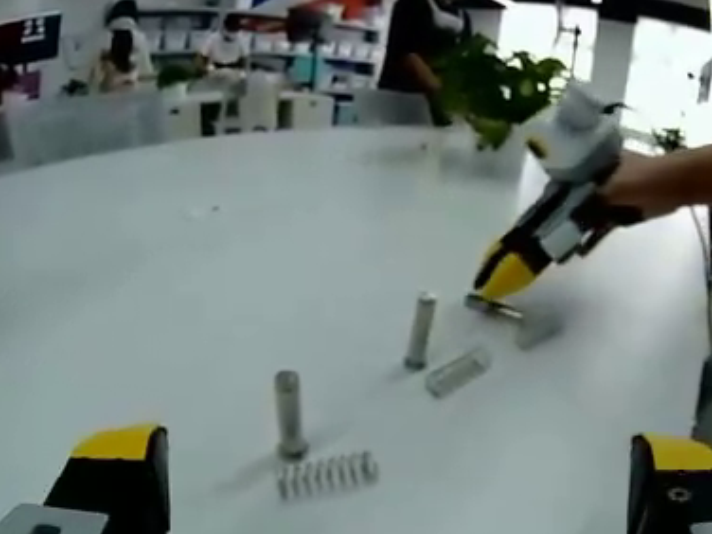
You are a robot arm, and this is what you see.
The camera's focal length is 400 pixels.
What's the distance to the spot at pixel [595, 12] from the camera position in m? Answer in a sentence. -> The scene depth at the spot at pixel [595, 12] is 3.657 m.
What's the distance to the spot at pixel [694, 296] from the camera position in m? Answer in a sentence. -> The scene depth at the spot at pixel [694, 296] is 0.384 m.
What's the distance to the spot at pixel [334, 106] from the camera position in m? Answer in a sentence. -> The scene depth at the spot at pixel [334, 106] is 3.700 m.
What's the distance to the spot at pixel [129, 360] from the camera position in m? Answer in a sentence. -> The scene depth at the spot at pixel [129, 360] is 0.258 m.
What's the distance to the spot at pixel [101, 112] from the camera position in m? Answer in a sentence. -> The scene depth at the spot at pixel [101, 112] is 0.910 m.
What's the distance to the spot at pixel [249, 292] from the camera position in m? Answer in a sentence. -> The scene depth at the spot at pixel [249, 292] is 0.358 m.
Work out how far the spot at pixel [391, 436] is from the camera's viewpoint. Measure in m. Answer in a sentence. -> From the lens, the spot at pixel [391, 436] is about 0.222 m away.
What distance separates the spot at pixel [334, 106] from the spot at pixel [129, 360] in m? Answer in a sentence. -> Between the spot at pixel [334, 106] and the spot at pixel [129, 360], the distance is 3.804 m.
